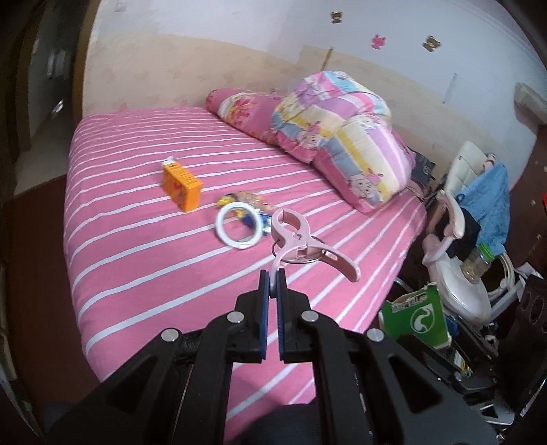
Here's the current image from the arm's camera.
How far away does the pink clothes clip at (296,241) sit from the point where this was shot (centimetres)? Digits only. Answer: 13.3
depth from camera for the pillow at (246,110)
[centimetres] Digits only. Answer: 95.5
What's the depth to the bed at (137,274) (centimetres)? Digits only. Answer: 30.3
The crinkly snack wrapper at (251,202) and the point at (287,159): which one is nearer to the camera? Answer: crinkly snack wrapper at (251,202)
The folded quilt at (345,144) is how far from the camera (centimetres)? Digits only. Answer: 68.6
